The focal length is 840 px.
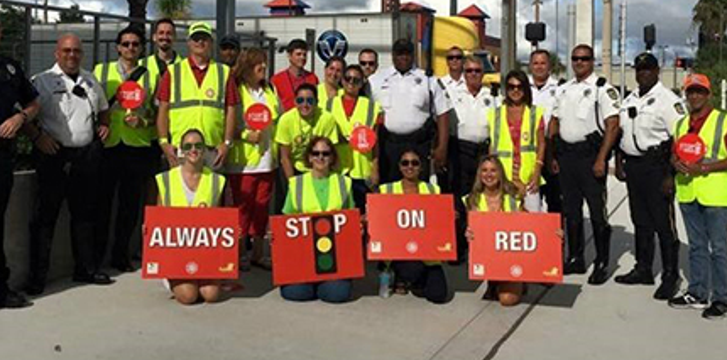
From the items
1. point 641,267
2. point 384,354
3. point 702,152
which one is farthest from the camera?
point 641,267

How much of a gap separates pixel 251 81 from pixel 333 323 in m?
2.20

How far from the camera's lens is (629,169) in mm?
6717

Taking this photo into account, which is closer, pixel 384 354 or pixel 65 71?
pixel 384 354

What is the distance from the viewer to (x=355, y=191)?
6.87 m

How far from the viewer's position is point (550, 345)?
528 cm

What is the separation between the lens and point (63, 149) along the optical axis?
19.4 feet

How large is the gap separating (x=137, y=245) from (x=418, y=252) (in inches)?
104

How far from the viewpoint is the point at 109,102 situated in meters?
6.34

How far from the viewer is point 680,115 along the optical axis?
6419 millimetres

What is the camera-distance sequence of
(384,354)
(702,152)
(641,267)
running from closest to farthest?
(384,354) → (702,152) → (641,267)

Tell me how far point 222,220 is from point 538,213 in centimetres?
225

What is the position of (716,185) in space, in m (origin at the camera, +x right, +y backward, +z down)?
(2.41, -5.90, 0.03)

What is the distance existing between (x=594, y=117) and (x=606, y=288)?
1381 millimetres

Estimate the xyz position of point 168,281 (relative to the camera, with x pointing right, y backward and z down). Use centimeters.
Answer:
(-141, -600, 73)

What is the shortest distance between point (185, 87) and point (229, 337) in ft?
6.81

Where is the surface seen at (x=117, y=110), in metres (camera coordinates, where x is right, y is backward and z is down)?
(-1.89, -6.36, -0.53)

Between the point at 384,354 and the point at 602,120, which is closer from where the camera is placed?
the point at 384,354

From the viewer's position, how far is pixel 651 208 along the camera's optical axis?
6661 mm

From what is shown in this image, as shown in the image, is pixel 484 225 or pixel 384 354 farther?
pixel 484 225

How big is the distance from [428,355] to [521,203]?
6.25 ft

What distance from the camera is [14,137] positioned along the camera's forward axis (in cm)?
538

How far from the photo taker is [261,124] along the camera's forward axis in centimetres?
661
